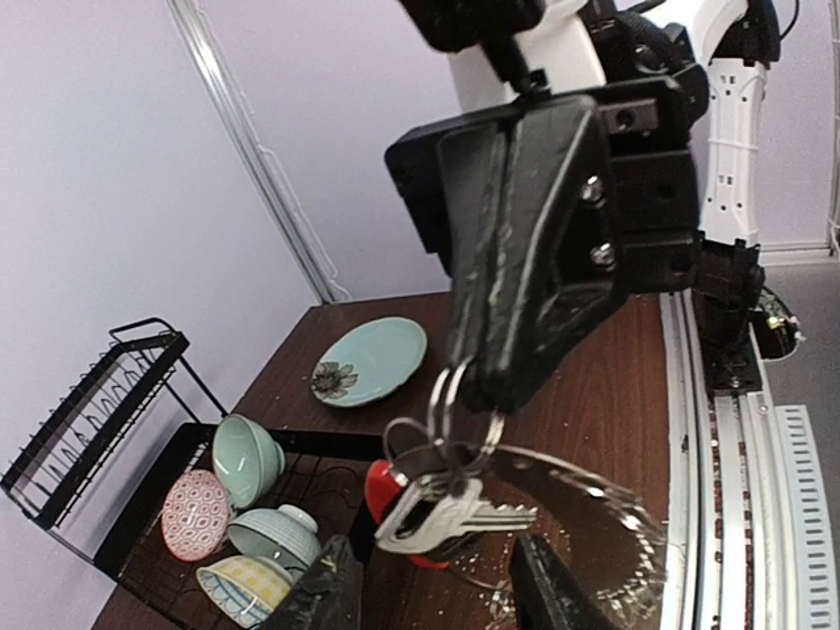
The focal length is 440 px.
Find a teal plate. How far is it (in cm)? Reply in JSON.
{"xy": [381, 353], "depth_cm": 70.2}
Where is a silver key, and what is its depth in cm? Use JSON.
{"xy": [462, 515], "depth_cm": 8.7}
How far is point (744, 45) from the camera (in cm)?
28.7
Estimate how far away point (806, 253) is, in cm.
52.1
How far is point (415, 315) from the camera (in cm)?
77.1
